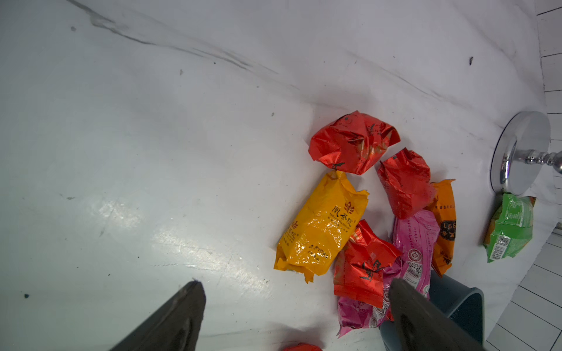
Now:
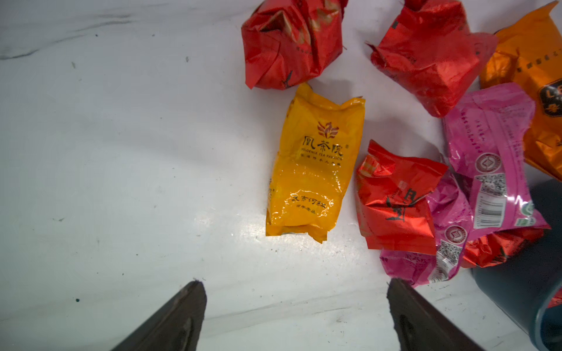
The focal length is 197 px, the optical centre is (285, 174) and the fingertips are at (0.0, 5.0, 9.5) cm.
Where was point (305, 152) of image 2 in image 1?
[331, 216]
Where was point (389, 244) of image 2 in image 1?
[352, 294]
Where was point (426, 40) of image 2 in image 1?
[409, 176]
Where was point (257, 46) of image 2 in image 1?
[328, 136]
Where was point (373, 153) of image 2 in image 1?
[360, 228]
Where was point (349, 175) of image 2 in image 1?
[346, 239]
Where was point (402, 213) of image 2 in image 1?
[371, 275]
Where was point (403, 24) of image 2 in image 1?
[398, 159]
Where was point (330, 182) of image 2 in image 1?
[336, 242]
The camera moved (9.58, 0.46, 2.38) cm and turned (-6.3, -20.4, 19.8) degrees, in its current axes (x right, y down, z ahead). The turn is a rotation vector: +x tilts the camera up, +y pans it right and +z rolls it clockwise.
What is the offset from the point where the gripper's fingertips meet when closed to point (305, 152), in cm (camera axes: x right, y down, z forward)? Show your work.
Match in image 1: (331, 216)
Lens distortion: small
With the camera's turn undone = (331, 216) rotated by (6.3, 20.4, -19.8) degrees = (423, 165)
Shift in x = 423 - 305 = 118 px
Pixels from centre = 423 - 285 = 138 px
Depth = (focal length * move right - pixels from centre * move ahead) / shift = (197 * 9.58 - 138 * 2.38) / 118 = (1887.26 - 328.44) / 118 = 1558.82 / 118 = 13.2 cm
Right of the camera = (x - centre x) * depth / focal length = (305 - 285) * 13.2 / 197 = 1.3 cm
Down from the camera = (y - centre y) * depth / focal length = (152 - 174) * 13.2 / 197 = -1.5 cm
Offset = (right, down, depth) - fingertips = (1.3, -1.5, 13.2) - (0.0, 5.0, 9.5) = (1.3, -6.5, 3.7) cm
Is that point where the fingertips would close? no
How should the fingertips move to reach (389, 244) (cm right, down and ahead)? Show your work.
Match in image 1: (352, 294)
Lens distortion: small
With the camera's turn undone = (352, 294) rotated by (6.3, 20.4, -19.8) degrees = (481, 244)
Shift in x = 481 - 389 = 92 px
Pixels from centre = 481 - 285 = 196 px
Depth = (focal length * move right - pixels from centre * move ahead) / shift = (197 * 9.58 - 196 * 2.38) / 92 = (1887.26 - 466.48) / 92 = 1420.78 / 92 = 15.4 cm
Right of the camera ≈ 8.1 cm
Down from the camera ≈ 5.1 cm
Offset = (right, down, depth) - fingertips = (8.1, 5.1, 15.4) - (0.0, 5.0, 9.5) = (8.1, 0.1, 5.9) cm
Is that point where the fingertips would close? no
